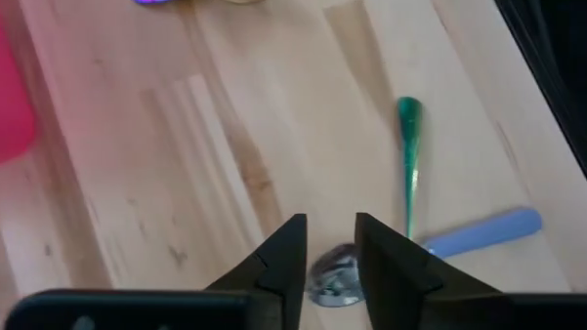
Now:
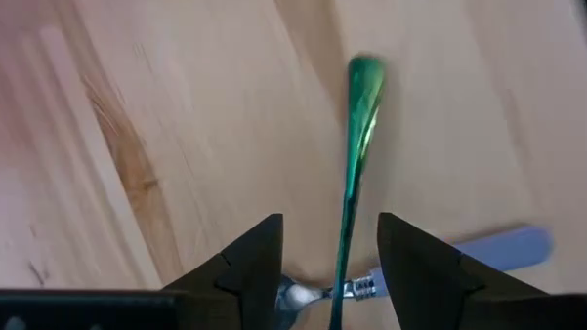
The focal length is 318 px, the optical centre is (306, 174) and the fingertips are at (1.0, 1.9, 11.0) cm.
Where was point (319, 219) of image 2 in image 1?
[385, 206]
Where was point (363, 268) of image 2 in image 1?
[421, 241]
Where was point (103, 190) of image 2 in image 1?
[230, 190]
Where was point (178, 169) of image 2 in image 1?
[285, 173]
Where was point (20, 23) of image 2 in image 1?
[174, 72]
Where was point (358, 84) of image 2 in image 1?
[406, 115]
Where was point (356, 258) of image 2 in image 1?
[416, 233]
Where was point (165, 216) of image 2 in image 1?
[276, 207]
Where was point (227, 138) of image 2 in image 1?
[317, 151]
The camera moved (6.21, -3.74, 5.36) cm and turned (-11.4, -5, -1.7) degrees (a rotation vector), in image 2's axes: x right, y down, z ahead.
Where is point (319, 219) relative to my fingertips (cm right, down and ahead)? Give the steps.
Match in image 1: (385, 206)
Lens distortion: small
Corrected for the turn = (385, 206) rotated by (11.4, 5, 1.7) degrees = (415, 145)
Disparity in x = 415 - 319 = 96 px
Pixels from centre = 415 - 306 = 109 px
Depth = (focal length * move right - pixels from centre * move ahead) / disparity = (318 * 6.21 - 109 * 5.36) / 96 = (1974.78 - 584.24) / 96 = 1390.54 / 96 = 14.5 cm
Right of the camera = (x - centre x) * depth / focal length = (319 - 306) * 14.5 / 318 = 0.6 cm
Down from the camera = (y - centre y) * depth / focal length = (219 - 174) * 14.5 / 318 = 2.1 cm
From the fingertips = (right, down, depth) - fingertips = (0.6, 2.1, 14.5) - (1.0, 1.9, 11.0) = (-0.4, 0.2, 3.5) cm
Would the fingertips close on that exact spot? no
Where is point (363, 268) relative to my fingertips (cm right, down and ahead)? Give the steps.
Match in image 1: (421, 241)
Lens distortion: small
Corrected for the turn = (421, 241) rotated by (11.4, 5, 1.7) degrees = (449, 182)
Disparity in x = 449 - 363 = 86 px
Pixels from centre = 449 - 306 = 143 px
Depth = (focal length * move right - pixels from centre * move ahead) / disparity = (318 * 6.21 - 143 * 5.36) / 86 = (1974.78 - 766.48) / 86 = 1208.3 / 86 = 14.0 cm
Right of the camera = (x - centre x) * depth / focal length = (363 - 306) * 14.0 / 318 = 2.5 cm
Down from the camera = (y - centre y) * depth / focal length = (268 - 174) * 14.0 / 318 = 4.1 cm
From the fingertips = (right, down, depth) - fingertips = (2.5, 4.1, 14.0) - (1.0, 1.9, 11.0) = (1.5, 2.2, 3.0) cm
Would the fingertips close on that exact spot? no
